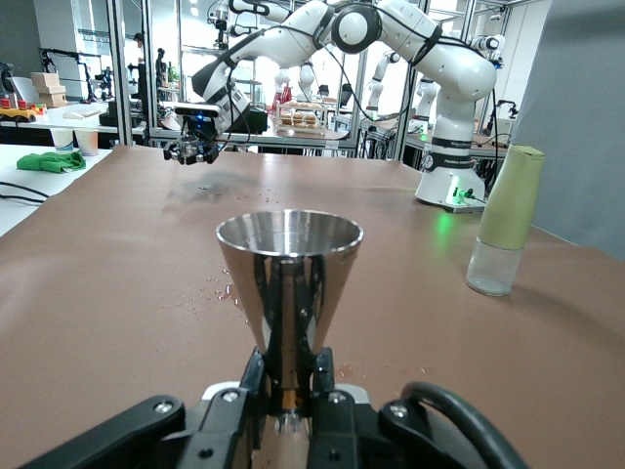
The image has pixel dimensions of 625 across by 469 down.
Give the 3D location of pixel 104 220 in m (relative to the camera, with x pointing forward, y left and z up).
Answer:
(0.759, 0.424, 0.037)

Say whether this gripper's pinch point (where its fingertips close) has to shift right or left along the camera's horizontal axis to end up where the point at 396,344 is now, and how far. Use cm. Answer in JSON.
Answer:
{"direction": "right", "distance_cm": 11.2}

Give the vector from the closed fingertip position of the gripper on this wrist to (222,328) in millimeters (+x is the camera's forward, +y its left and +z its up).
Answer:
(302, 105, -49)

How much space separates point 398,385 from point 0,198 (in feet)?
3.097

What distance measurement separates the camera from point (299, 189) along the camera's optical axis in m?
1.126

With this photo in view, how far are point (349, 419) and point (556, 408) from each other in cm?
39.8

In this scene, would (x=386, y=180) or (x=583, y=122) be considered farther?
(x=583, y=122)

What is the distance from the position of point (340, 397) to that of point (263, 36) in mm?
1082

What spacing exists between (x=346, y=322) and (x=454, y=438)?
411 mm

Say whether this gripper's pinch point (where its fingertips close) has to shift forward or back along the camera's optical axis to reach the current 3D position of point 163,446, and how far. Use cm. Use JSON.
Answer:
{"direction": "back", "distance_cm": 5.8}

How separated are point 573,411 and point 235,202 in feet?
2.536

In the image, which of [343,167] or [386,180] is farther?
[343,167]

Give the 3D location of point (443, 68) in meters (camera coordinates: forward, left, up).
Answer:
(0.918, -0.313, 0.414)

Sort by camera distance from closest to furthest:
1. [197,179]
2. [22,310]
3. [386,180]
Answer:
[22,310] → [197,179] → [386,180]

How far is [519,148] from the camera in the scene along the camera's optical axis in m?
0.562

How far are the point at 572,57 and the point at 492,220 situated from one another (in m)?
1.451

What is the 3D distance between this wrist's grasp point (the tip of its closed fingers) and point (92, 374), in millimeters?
310

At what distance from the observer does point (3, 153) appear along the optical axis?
1238 millimetres

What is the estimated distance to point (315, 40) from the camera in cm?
99.6

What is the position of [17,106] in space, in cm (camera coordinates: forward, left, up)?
(185.8, 147.6, 65.1)

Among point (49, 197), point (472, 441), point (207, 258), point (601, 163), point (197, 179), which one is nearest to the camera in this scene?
point (472, 441)

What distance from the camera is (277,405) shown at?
0.140m

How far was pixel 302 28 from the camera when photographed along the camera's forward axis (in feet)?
3.232

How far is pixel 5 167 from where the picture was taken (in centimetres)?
109.3

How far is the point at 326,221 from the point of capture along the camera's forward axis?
14.4 cm

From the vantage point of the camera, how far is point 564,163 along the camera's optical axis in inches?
62.85
